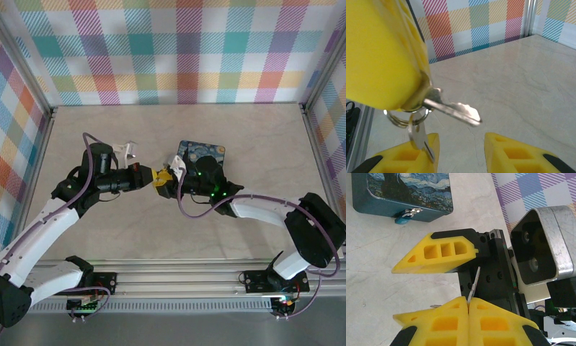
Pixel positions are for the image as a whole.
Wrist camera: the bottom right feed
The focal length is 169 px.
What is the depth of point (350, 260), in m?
0.266
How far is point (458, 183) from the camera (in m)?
0.531
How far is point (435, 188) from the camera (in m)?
0.340
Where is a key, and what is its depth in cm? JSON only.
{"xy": [475, 283], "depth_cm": 15.7}
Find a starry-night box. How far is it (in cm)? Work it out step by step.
Location: (405, 178)
Endpoints: (351, 180), (449, 180)
Size in the image = 449 − 351 = 98 px
True size ≈ 18.2 cm
Depth = focal length × true size / size in the image = 169 × 18.2 / 98 = 31.4 cm
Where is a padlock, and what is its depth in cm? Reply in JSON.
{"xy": [404, 218], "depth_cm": 32.4}
